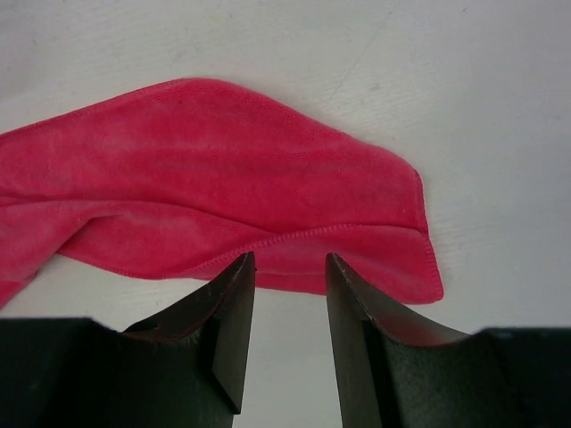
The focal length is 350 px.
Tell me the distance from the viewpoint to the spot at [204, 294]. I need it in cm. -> 9.7
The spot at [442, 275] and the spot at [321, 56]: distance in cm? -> 18.4
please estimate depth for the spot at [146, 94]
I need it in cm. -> 26.0
